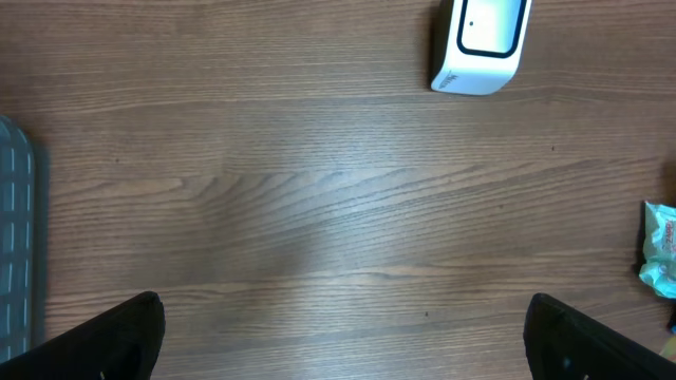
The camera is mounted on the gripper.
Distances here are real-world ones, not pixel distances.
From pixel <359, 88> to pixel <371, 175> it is 111 mm.
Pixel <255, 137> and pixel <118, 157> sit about 156 mm from each other.
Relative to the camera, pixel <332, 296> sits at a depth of 411 mm.
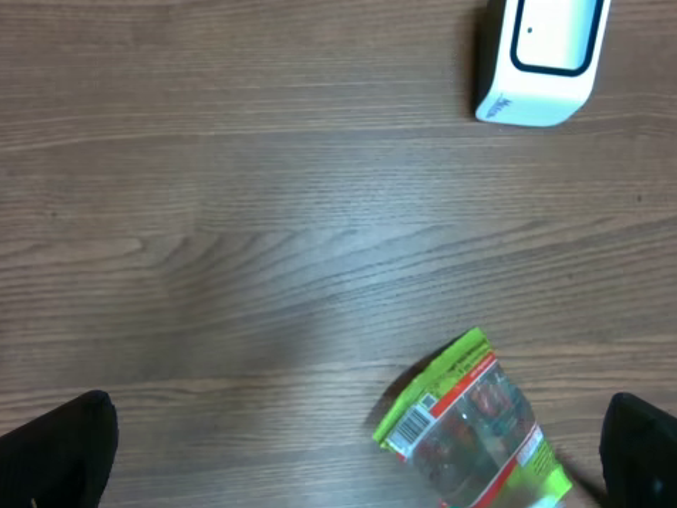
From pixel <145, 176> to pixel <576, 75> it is 380 mm.
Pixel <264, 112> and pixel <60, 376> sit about 286 mm from each other.
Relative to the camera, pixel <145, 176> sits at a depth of 407 mm.
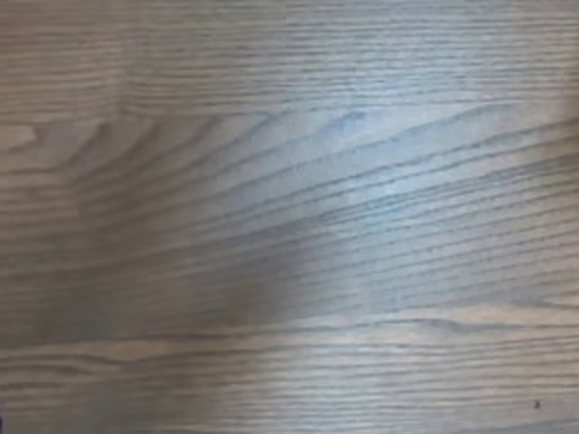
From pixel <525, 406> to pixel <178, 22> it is 308 mm.
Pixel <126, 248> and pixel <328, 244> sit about 115 mm from each other.
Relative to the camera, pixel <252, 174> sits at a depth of 414 mm.
